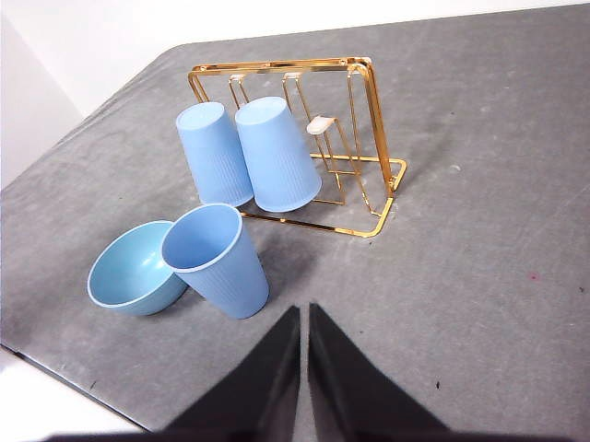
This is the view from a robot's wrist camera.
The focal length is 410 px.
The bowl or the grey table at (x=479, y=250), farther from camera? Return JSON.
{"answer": "bowl"}
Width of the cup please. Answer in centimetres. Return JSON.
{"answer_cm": 7.2}
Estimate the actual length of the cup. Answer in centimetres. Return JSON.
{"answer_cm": 12.0}
